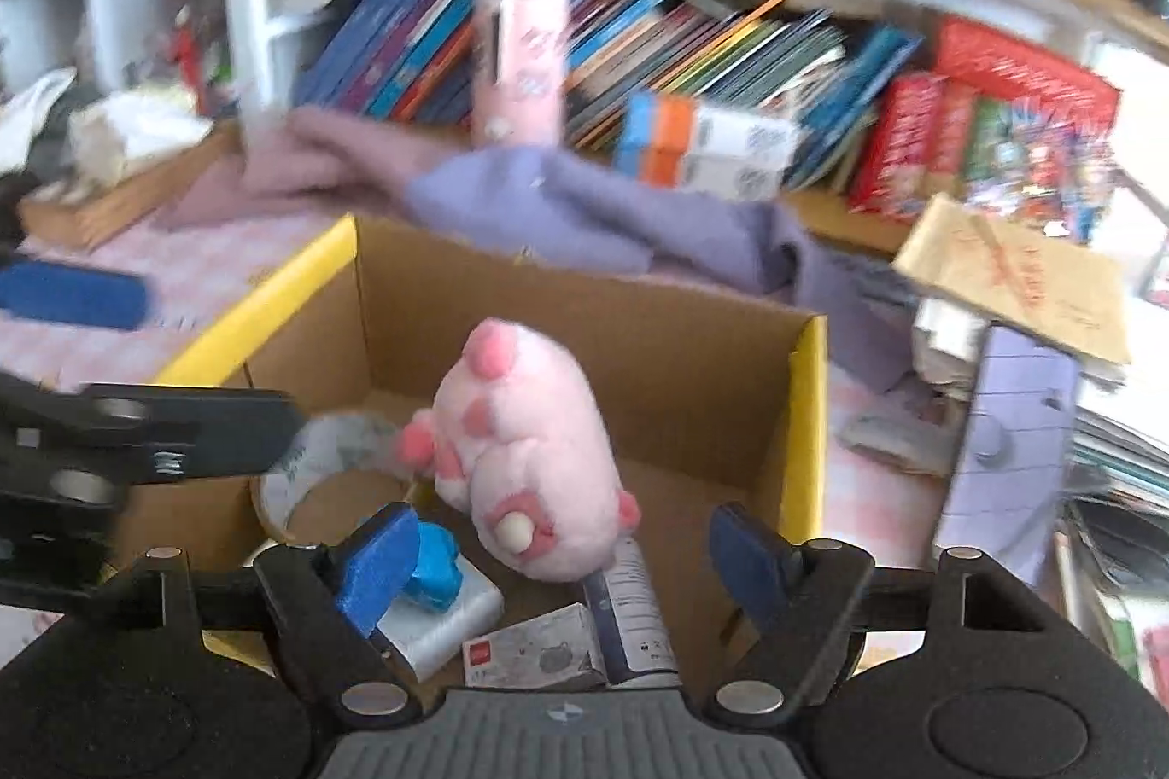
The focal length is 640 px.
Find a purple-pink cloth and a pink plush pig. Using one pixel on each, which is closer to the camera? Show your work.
Purple-pink cloth: at (546, 203), depth ~ 48.8 cm
Pink plush pig: at (513, 442), depth ~ 23.9 cm
Depths: 23.9 < 48.8
Closer: pink plush pig
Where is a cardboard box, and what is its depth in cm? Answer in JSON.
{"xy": [708, 384], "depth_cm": 29.9}
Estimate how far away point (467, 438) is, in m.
0.248
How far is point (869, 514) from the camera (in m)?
0.326
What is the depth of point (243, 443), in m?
0.113
